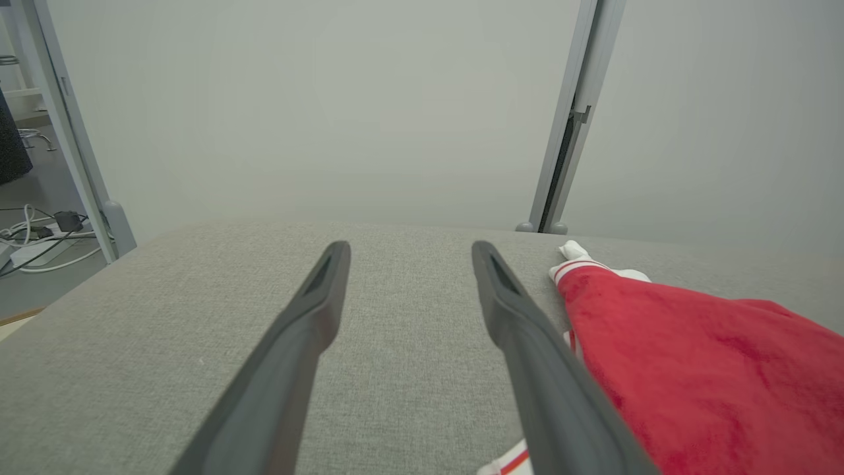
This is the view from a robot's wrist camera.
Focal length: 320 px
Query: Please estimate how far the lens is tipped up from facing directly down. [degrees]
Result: 61
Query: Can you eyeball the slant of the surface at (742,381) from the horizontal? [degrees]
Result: 7
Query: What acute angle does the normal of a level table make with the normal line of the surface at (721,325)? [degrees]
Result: 33
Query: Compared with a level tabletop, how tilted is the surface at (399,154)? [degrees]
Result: 89
